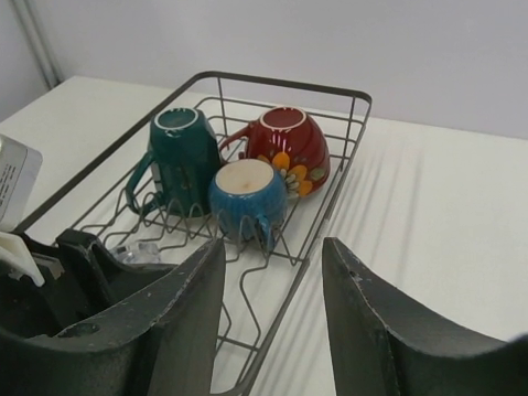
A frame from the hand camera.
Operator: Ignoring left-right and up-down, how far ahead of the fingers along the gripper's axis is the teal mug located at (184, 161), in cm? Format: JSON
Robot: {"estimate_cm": 23.3}
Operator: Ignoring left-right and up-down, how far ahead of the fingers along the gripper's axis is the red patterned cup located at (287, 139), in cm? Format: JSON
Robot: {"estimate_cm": 28.0}
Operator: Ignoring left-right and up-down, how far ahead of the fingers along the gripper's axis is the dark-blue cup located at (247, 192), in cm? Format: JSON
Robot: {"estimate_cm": 19.8}
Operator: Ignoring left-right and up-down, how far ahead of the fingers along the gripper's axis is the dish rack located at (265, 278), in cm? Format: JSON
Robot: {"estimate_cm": 14.3}
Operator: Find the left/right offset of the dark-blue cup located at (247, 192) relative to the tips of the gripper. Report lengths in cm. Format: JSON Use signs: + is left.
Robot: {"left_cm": 3.2}
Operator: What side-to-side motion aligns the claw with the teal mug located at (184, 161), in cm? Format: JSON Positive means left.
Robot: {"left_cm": 9.9}
